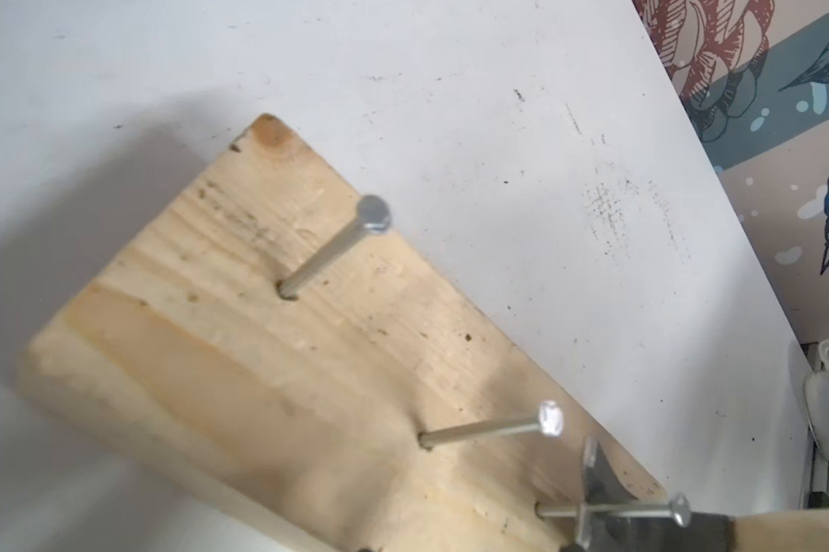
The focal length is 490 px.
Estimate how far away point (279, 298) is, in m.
0.12
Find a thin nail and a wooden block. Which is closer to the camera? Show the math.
Thin nail: at (672, 509), depth ≈ 14.0 cm
Wooden block: at (274, 400), depth ≈ 11.1 cm
Depths: 11.1 < 14.0
Answer: wooden block
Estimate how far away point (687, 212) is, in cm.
41.9
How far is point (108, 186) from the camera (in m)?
0.14
